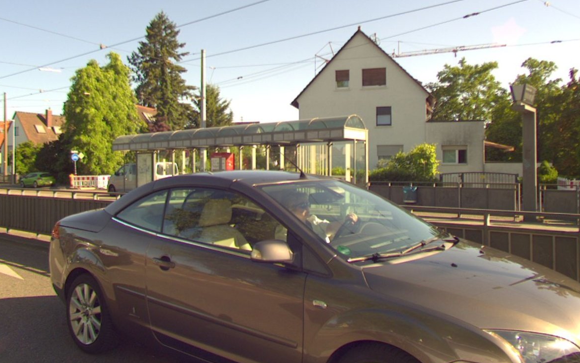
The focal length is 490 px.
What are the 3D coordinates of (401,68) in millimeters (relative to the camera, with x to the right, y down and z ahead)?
(8005, -7834, 35488)

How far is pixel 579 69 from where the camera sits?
25.3 metres

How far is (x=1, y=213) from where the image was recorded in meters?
10.7

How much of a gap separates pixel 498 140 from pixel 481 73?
14.7 m

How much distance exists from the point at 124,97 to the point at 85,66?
490cm

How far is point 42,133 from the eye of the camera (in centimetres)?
7041

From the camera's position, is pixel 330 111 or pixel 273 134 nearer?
pixel 273 134

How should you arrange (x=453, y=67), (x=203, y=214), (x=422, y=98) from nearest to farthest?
(x=203, y=214), (x=422, y=98), (x=453, y=67)

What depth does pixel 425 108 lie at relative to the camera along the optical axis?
3538 cm

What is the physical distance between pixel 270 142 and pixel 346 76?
2181 cm

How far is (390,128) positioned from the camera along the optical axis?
3593cm

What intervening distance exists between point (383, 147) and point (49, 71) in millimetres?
25237

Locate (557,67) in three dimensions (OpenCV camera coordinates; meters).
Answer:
(22.65, -9.48, 42.80)

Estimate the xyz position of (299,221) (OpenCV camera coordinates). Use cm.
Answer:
(8, 32, 422)

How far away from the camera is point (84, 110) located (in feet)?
144

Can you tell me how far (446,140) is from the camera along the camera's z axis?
35.0 metres

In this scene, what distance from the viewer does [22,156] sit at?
5975 cm

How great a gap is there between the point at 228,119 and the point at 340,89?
30.0 metres

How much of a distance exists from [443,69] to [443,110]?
572 cm

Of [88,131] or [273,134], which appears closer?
[273,134]

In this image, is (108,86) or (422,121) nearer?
(422,121)

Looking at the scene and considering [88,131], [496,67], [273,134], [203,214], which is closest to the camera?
[203,214]

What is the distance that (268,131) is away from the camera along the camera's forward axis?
16738mm
